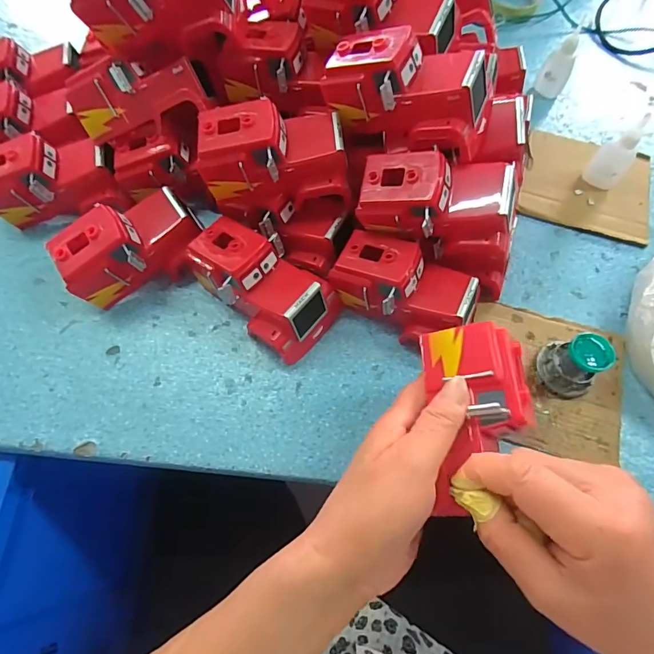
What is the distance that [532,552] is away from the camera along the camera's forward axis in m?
0.211

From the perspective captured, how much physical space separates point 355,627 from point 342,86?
1.449ft

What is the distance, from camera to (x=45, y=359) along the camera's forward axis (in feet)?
1.192

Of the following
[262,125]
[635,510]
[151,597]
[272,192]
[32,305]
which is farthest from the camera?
[151,597]

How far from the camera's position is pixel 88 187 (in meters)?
0.392

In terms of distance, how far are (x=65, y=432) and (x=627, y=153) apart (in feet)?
1.858

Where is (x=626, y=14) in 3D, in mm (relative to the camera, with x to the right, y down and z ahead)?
(471, -492, 668)

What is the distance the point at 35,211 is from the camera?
1.311 ft

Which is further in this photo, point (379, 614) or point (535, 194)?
point (535, 194)

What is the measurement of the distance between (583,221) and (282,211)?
1.010ft

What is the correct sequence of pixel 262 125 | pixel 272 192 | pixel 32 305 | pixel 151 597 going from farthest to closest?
pixel 151 597
pixel 32 305
pixel 272 192
pixel 262 125

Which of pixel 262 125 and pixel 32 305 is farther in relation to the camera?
pixel 32 305

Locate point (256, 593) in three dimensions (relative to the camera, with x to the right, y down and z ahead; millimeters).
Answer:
(-38, 144, 229)

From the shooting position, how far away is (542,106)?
20.19 inches

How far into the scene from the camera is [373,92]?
0.317m

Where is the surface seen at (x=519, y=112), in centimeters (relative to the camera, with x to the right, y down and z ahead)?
(15.6, -17.3, 34.2)

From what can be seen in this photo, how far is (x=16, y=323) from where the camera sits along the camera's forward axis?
37.7 cm

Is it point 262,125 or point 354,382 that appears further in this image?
point 354,382

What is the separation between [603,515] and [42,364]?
1.334 feet

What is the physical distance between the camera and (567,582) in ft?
0.657

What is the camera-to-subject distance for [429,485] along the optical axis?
23.2 cm

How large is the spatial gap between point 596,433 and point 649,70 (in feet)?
1.650

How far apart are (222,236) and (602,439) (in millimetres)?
351
